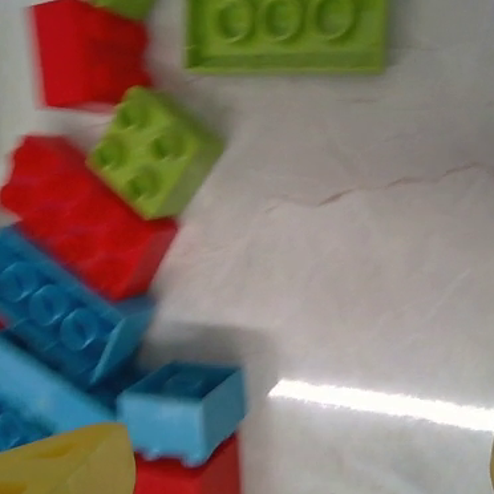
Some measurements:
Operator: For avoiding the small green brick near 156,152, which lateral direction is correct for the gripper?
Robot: right
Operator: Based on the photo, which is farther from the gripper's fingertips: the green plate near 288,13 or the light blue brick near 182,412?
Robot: the green plate
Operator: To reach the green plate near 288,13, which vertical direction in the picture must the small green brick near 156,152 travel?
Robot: up
